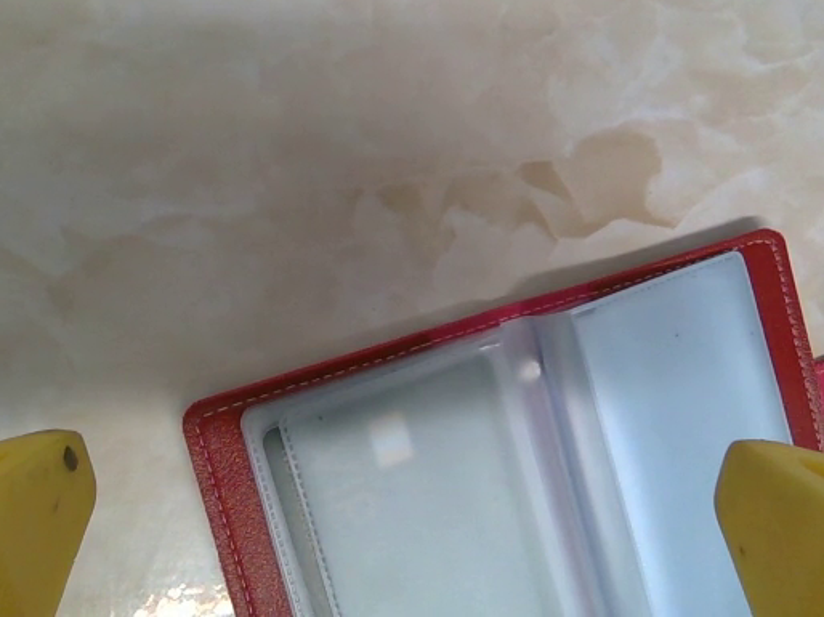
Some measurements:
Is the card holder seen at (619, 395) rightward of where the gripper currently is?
yes
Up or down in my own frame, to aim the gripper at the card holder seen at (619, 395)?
down
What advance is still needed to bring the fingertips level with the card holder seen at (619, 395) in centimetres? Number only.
5.5
